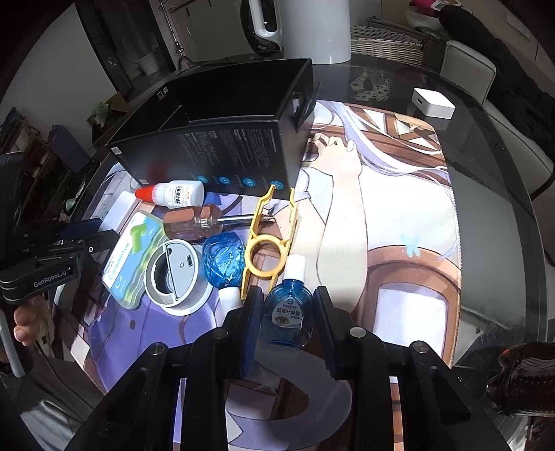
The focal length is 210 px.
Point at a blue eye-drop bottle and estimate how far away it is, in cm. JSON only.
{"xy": [287, 308], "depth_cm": 11.0}
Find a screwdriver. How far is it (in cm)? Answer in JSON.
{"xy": [205, 223], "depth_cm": 13.8}
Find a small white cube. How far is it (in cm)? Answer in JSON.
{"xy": [433, 103], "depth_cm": 18.9}
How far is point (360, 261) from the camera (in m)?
0.14
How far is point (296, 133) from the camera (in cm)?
14.0
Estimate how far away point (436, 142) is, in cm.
18.1
